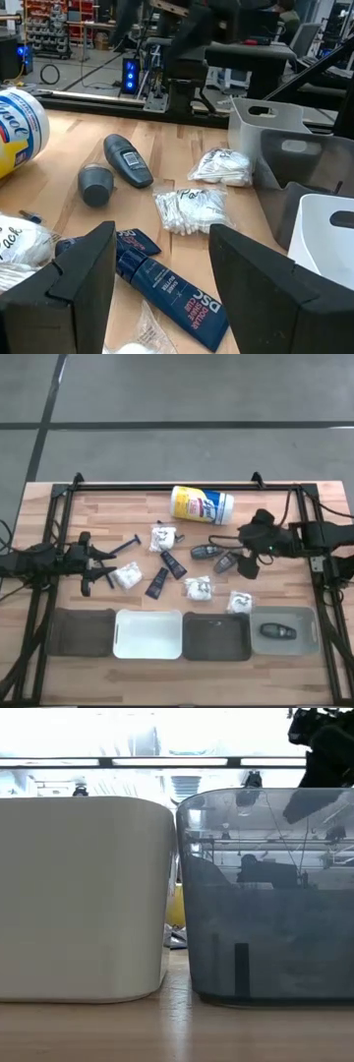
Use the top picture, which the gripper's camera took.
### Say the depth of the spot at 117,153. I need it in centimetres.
47.4 centimetres

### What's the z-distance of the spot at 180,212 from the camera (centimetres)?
37.7 centimetres

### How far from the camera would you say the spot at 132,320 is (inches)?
10.1 inches

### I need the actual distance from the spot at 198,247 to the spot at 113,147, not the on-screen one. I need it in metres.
0.217 metres

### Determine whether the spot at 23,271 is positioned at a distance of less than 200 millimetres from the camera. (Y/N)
N

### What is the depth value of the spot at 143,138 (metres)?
0.589 metres

